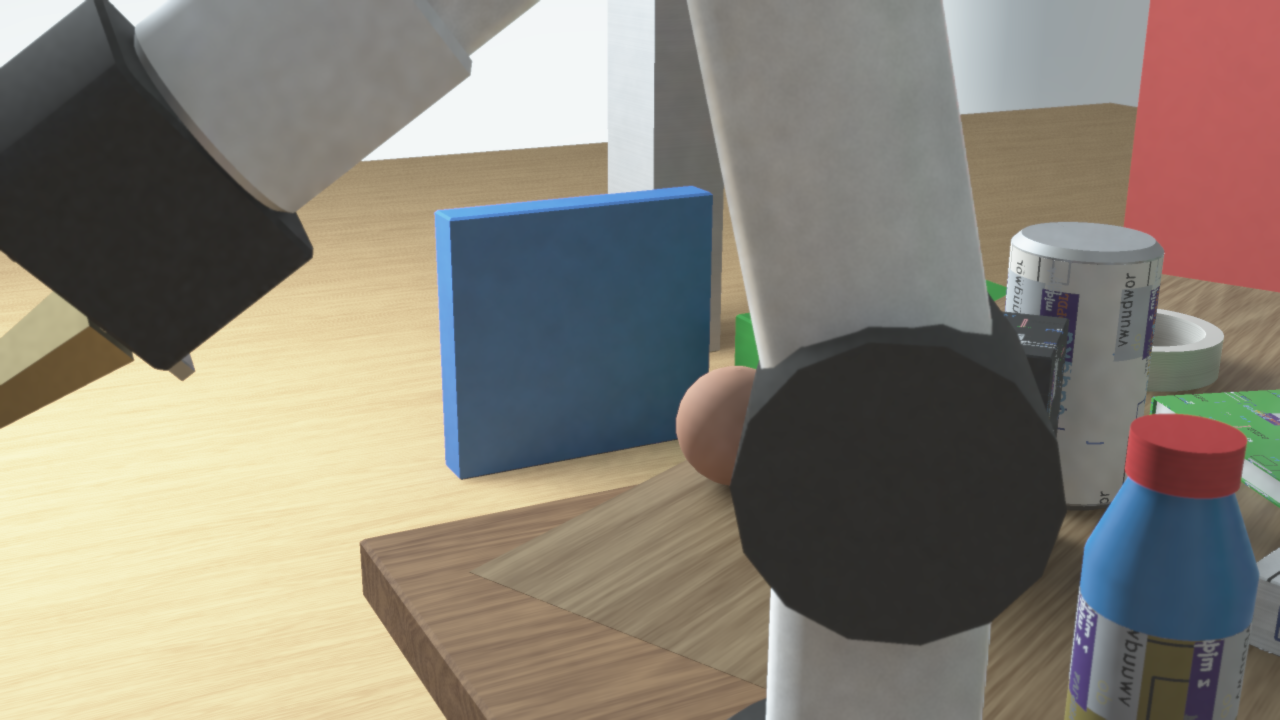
Distance between the bottle at (1167,581) and pixel (571,187) please
In inches, please. Number only. Answer: 167.0
Roughly how far is pixel (955,460) from the can at (1099,340) in the actual scene, in inches? Number only. Answer: 12.7
Is the bottle at (1167,581) or is the can at (1099,340) the farther one from the camera? Answer: can
